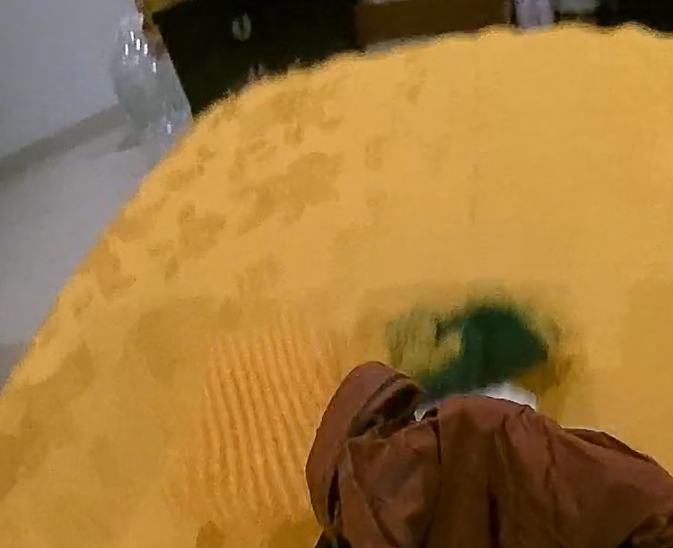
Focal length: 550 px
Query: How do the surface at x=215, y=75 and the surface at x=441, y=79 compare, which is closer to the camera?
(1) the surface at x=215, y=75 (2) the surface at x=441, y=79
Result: 2
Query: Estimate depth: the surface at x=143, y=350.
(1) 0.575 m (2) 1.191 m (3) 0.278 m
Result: 3
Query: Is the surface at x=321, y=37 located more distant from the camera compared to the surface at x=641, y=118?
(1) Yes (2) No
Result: 1
